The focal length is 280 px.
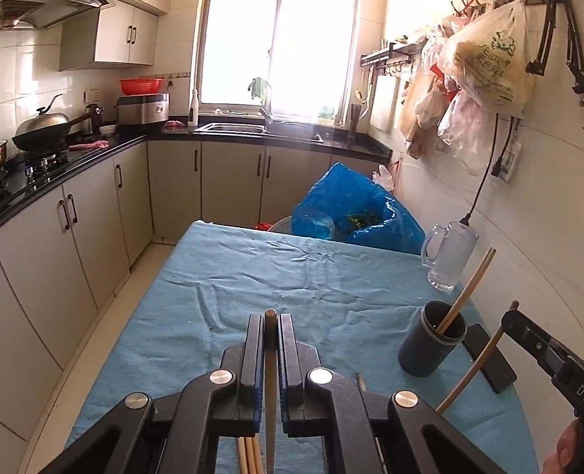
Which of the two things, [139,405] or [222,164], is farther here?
[222,164]

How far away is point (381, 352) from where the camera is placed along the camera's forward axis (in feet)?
1.323

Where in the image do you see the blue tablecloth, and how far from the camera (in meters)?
(273,274), 0.537 meters

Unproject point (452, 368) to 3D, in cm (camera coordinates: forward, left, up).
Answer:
(38.1, -28.7, -22.3)

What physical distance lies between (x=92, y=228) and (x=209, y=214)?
77.6 centimetres

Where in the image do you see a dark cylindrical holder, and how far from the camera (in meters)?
(433, 339), 0.326 meters

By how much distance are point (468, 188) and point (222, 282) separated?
806 millimetres

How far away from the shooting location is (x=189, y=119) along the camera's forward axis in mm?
1640

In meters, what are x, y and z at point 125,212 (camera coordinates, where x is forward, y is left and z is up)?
(1.302, 0.911, 0.149)

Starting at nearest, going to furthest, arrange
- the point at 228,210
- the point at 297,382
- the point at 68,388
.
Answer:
the point at 297,382 < the point at 68,388 < the point at 228,210

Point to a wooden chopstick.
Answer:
[270, 399]

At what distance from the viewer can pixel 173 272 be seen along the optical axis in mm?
486

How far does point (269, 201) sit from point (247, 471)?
148.9 centimetres

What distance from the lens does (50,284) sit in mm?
721

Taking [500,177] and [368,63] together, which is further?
[368,63]

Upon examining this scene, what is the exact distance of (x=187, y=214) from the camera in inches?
65.74

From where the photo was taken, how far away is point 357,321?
46.0 centimetres

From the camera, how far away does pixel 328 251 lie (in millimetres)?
643

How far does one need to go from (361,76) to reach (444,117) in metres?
1.309

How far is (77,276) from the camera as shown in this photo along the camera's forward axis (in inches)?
35.83

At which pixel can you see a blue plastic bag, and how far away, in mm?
(356, 212), 948 mm
